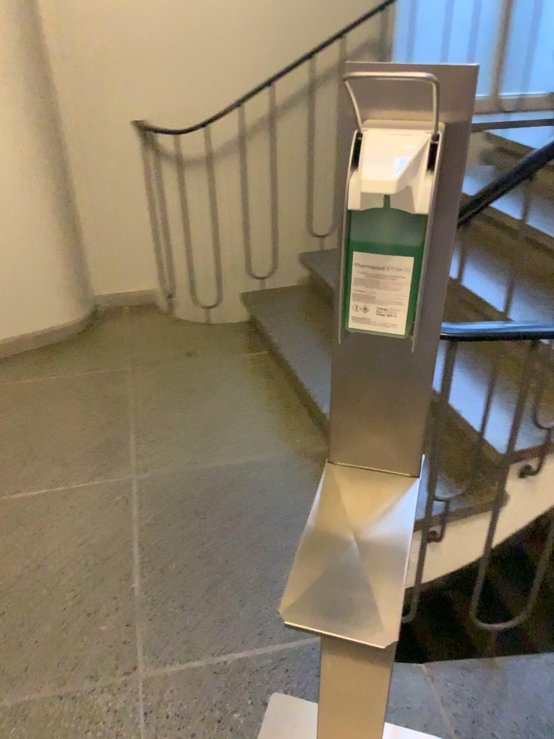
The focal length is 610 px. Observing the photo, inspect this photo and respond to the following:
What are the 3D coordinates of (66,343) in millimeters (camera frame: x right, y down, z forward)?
(-997, -85, 2916)

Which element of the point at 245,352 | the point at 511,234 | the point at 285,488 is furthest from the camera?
the point at 245,352

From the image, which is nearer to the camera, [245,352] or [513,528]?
[513,528]

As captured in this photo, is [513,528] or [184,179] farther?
[184,179]

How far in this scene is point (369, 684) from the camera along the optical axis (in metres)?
1.10

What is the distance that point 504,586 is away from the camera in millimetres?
1509

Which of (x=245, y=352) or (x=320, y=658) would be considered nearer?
(x=320, y=658)

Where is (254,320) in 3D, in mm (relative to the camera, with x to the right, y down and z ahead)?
(-102, -191, 2848)

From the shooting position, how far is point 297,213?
318 centimetres

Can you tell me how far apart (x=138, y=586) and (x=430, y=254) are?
1.38m

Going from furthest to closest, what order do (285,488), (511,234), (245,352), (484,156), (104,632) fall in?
(484,156), (245,352), (511,234), (285,488), (104,632)

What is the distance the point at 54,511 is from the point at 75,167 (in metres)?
1.66

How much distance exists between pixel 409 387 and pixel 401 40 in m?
2.94

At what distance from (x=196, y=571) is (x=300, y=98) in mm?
2241

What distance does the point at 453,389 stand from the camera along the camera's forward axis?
67.8 inches

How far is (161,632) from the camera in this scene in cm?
158

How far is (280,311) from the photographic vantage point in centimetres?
283

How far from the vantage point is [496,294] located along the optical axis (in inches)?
85.8

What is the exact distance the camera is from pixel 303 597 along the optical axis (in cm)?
69

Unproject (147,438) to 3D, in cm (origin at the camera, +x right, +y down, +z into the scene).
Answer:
(-48, 29, 228)

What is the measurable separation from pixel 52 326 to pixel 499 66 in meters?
2.51

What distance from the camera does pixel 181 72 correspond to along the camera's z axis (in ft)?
9.10

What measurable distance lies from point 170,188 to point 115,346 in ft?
2.71
